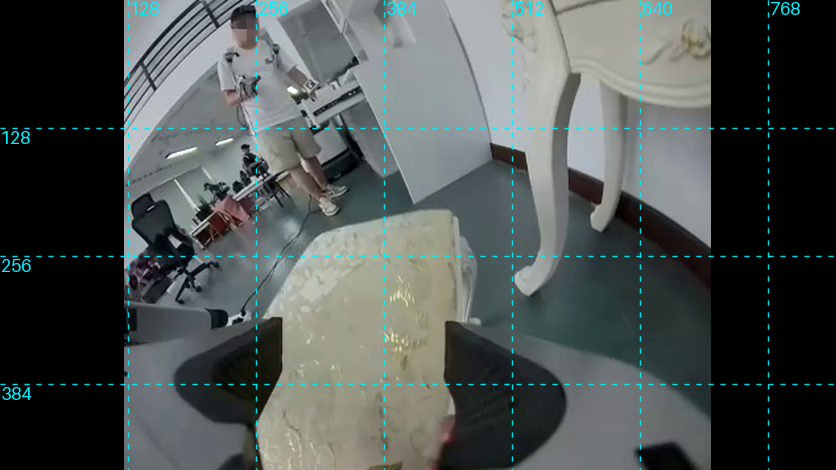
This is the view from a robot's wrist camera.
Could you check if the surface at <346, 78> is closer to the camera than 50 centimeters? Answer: no
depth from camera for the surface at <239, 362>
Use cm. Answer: The surface at <239, 362> sits about 4 centimeters away.
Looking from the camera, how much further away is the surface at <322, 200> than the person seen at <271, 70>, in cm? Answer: I'd say 65 centimeters.
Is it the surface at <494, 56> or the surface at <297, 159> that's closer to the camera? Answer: Going with the surface at <494, 56>.
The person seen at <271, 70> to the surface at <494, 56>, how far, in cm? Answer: approx 131 centimeters
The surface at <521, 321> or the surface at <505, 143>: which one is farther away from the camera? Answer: The surface at <505, 143> lies farther out.
